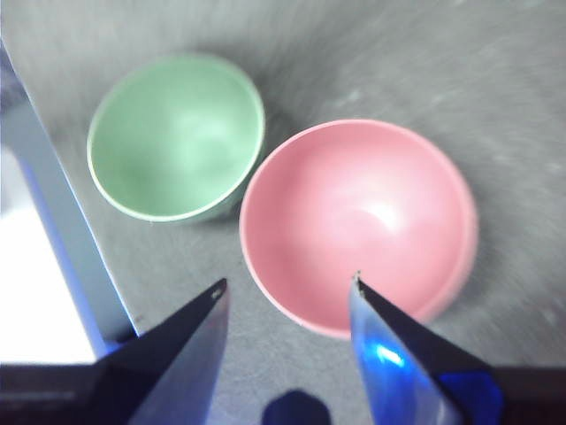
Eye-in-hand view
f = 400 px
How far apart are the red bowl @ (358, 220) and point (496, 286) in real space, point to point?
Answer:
Roughly 11.9 cm
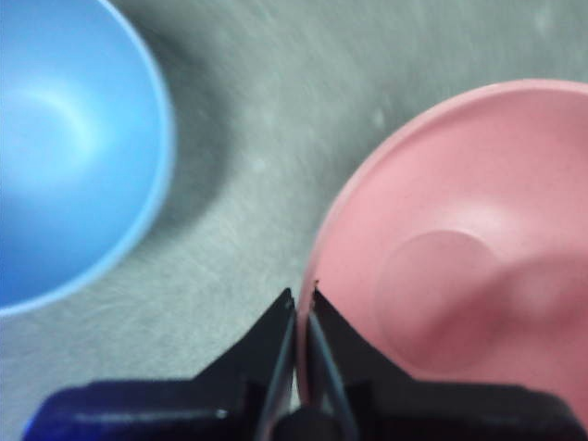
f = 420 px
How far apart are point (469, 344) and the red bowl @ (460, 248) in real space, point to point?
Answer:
Roughly 4.0 cm
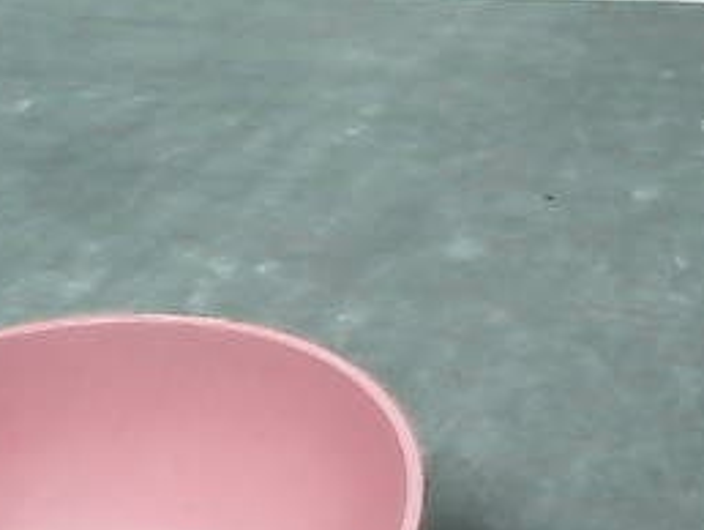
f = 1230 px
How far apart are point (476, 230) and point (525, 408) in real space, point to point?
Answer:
Roughly 12.9 cm
